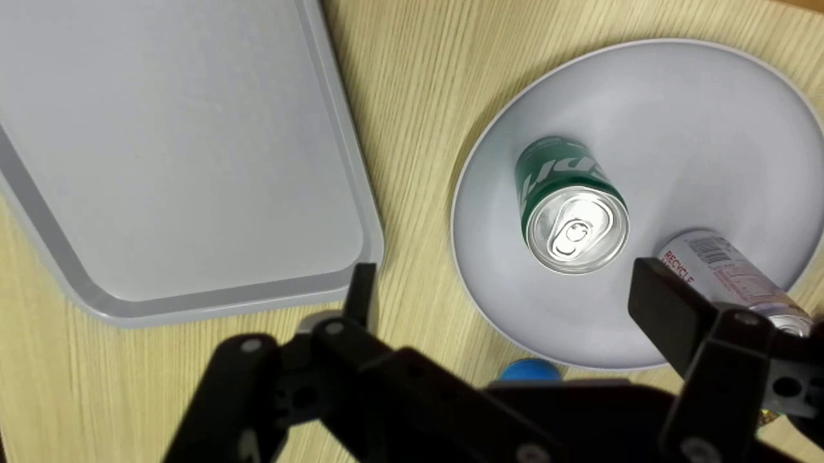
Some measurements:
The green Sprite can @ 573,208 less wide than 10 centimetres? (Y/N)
Y.
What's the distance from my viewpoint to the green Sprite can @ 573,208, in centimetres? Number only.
24.6
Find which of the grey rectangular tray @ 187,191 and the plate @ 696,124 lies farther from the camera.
grey rectangular tray
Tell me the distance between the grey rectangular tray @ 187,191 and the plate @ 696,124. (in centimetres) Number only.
38.8
